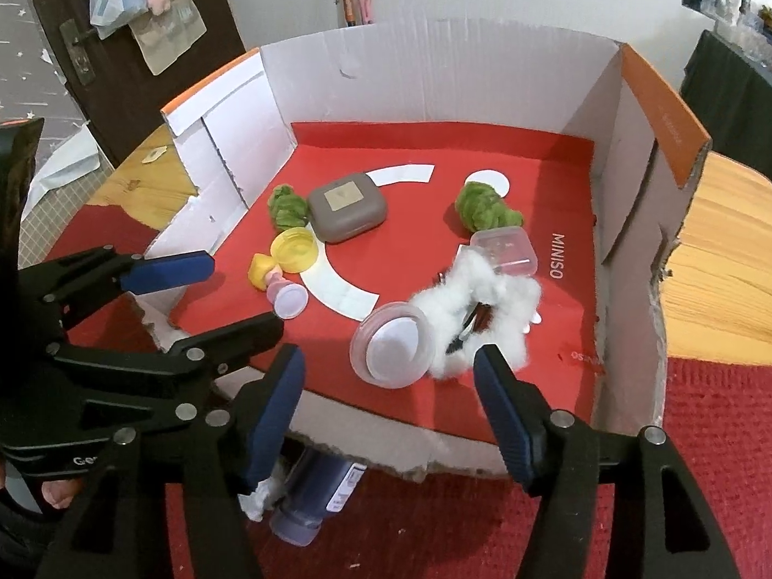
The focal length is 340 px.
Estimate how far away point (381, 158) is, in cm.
26.6
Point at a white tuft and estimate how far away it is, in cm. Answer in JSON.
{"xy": [261, 502], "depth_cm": 11.4}
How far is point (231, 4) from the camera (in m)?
1.049
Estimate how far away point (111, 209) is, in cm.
34.0
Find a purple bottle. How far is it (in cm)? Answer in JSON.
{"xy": [316, 496], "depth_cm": 10.9}
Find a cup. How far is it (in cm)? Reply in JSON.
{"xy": [390, 351], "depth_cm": 15.2}
